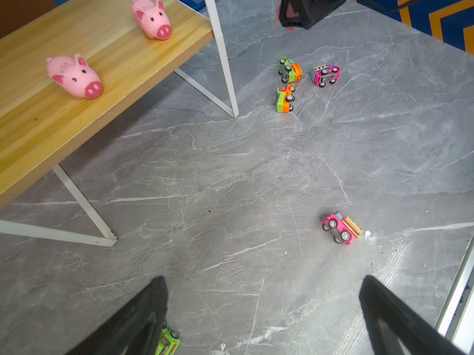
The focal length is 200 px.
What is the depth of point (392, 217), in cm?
31.3
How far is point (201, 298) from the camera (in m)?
0.278
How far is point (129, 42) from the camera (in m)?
0.232
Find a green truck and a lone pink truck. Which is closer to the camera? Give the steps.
Green truck: pixel (168, 343), depth ≈ 24.3 cm
Lone pink truck: pixel (342, 228), depth ≈ 28.3 cm
Comparison: 24.3 < 28.3
Closer: green truck
